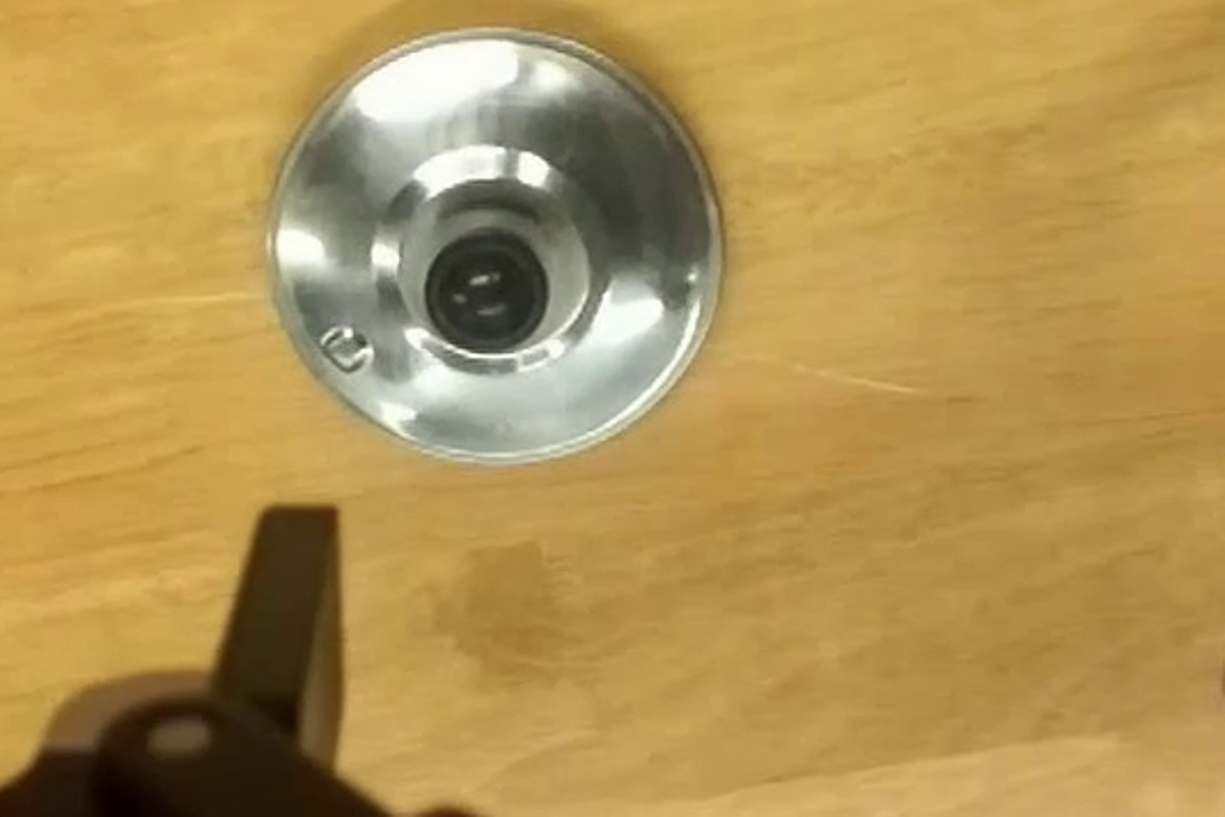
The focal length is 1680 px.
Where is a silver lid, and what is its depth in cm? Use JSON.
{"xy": [489, 203], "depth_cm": 34.1}
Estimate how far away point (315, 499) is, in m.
0.391
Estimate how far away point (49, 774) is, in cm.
11.7
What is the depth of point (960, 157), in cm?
35.3
